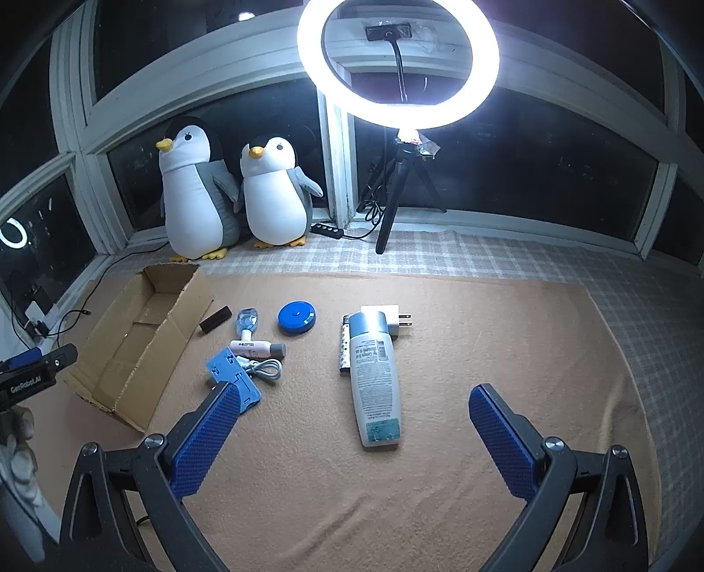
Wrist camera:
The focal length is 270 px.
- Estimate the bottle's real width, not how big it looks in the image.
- 47 mm
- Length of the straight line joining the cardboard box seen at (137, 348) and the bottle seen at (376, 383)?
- 376 mm
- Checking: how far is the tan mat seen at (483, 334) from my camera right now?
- 329 mm
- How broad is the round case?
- 51 mm
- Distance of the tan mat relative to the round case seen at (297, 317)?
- 246 mm
